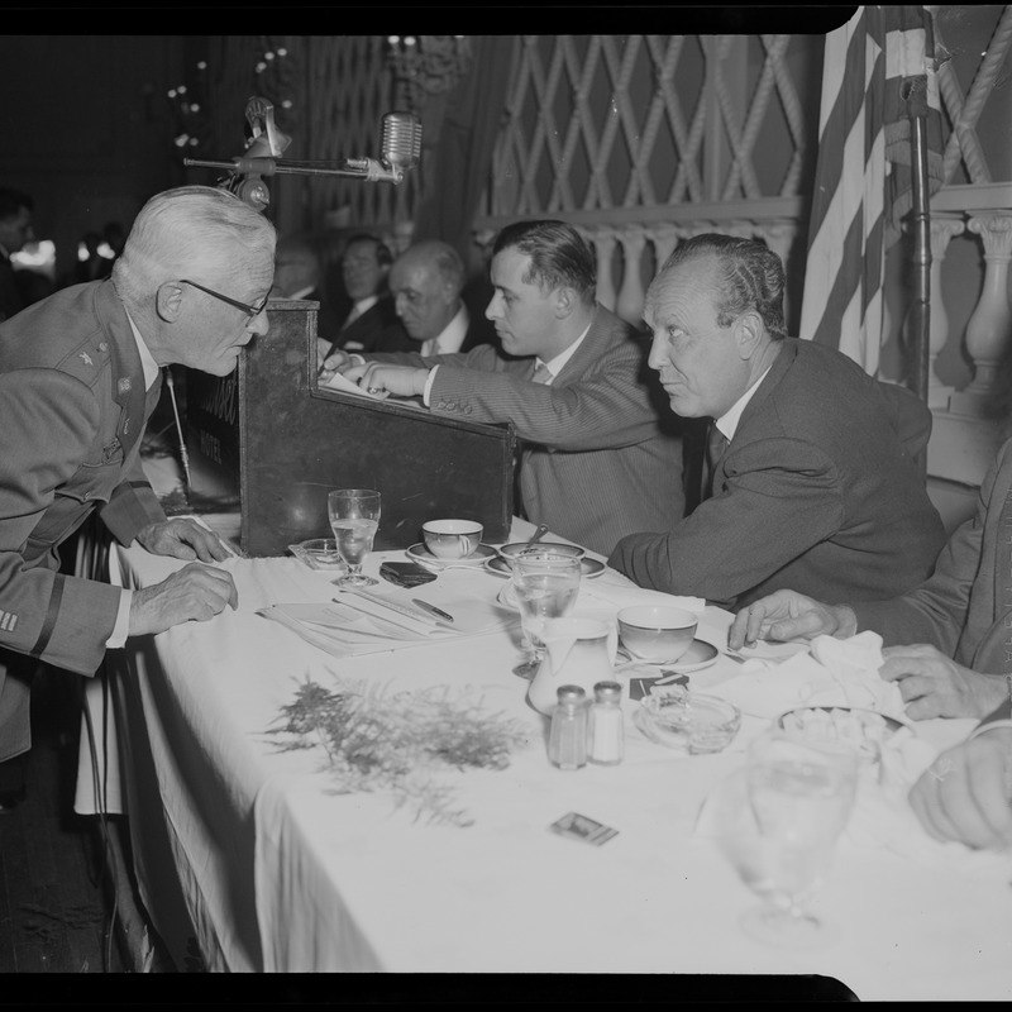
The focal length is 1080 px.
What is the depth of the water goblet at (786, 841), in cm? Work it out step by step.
Edge pixels: (798, 737), (768, 944)
True size across the line of sight ≈ 18.9 cm
Size in pixels = √((798 − 768)² + (944 − 737)²) = 209 px
Depth = focal length × true size ÷ size in pixels = 1080 × 18.9 ÷ 209 = 97.7 cm
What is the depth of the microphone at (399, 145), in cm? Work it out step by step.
Edge pixels: (399, 112), (399, 171)
True size across the line of sight ≈ 13.6 cm
Size in pixels = 171 − 112 = 59 px
Depth = focal length × true size ÷ size in pixels = 1080 × 13.6 ÷ 59 = 248.9 cm
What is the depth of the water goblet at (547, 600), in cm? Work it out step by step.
Edge pixels: (540, 547), (536, 668)
True size across the line of sight ≈ 17.5 cm
Size in pixels = √((540 − 536)² + (668 − 547)²) = 121 px
Depth = focal length × true size ÷ size in pixels = 1080 × 17.5 ÷ 121 = 156.2 cm
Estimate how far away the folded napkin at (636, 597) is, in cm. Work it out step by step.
Edge pixels: (581, 594), (706, 606)
True size across the line of sight ≈ 20.8 cm
Size in pixels = √((706 − 581)² + (606 − 594)²) = 126 px
Depth = focal length × true size ÷ size in pixels = 1080 × 20.8 ÷ 126 = 178.3 cm
